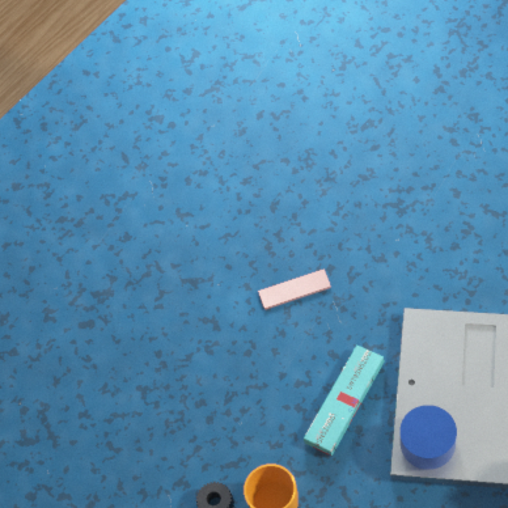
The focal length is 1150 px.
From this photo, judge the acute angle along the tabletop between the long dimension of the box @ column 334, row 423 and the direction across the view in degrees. 60 deg
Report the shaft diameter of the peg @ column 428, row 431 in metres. 0.051 m
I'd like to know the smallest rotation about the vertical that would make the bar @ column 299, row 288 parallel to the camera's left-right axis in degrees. 17 deg
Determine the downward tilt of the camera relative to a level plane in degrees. 59 deg
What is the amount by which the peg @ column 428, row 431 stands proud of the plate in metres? 0.030 m
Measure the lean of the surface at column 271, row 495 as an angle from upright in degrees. 90 deg
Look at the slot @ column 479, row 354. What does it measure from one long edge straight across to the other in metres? 0.030 m
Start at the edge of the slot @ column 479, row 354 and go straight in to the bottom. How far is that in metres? 0.003 m
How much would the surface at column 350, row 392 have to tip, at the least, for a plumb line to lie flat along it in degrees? 90 deg
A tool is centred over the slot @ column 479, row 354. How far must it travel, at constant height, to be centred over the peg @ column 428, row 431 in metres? 0.102 m
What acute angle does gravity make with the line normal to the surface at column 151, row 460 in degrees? 0 deg
